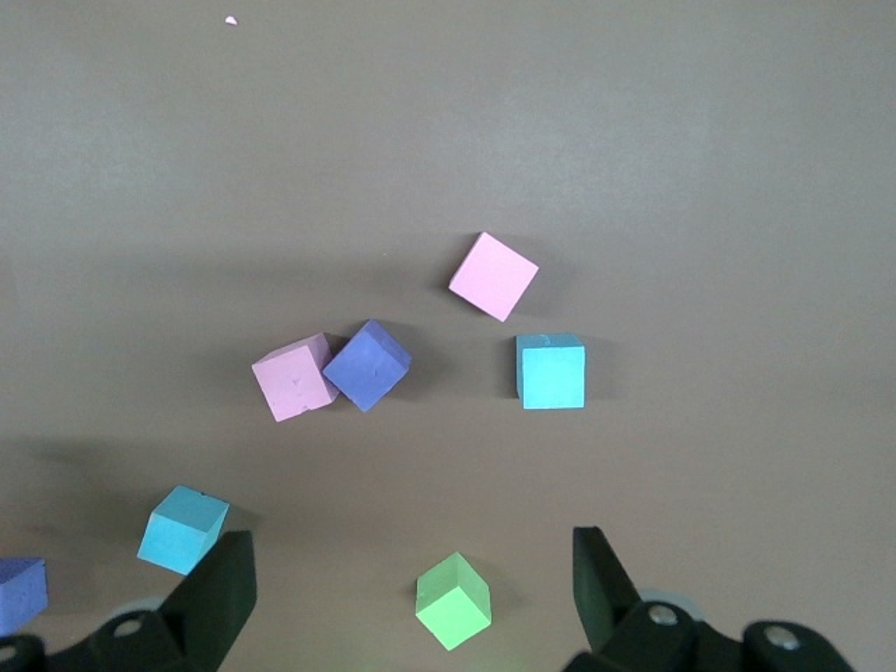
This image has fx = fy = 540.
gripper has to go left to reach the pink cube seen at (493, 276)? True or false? false
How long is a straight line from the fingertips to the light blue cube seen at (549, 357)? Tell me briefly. My estimate: 36.1cm.
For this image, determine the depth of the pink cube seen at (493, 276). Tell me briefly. Roughly 48.7cm from the viewpoint.
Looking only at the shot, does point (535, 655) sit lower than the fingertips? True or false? True.
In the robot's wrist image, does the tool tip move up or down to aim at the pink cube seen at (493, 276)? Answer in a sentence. The answer is up.
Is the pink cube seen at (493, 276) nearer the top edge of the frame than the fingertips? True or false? True.
